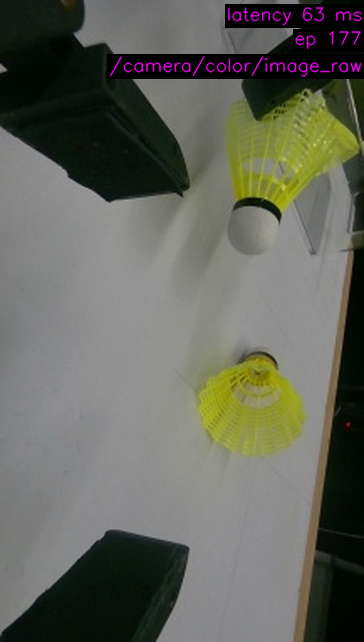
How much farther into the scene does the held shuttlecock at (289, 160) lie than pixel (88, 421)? Roughly 3.0 cm
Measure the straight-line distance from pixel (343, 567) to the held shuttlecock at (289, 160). Roughly 159.0 cm
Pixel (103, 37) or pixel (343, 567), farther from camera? Pixel (343, 567)
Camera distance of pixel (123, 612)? Roughly 6.8 cm
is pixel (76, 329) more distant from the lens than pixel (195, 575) Nope
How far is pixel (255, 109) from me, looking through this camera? Roughly 19.2 cm
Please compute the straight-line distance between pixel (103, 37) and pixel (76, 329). Roughly 14.8 cm
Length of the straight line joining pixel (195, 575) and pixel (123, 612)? Roughly 18.4 cm
